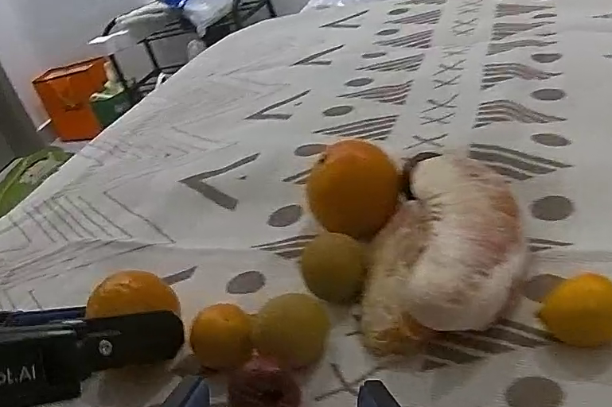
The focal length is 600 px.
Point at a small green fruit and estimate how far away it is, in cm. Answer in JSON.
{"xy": [333, 264], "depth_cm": 22.7}
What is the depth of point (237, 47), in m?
0.541
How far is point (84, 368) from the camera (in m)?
0.164
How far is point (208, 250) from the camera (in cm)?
28.8
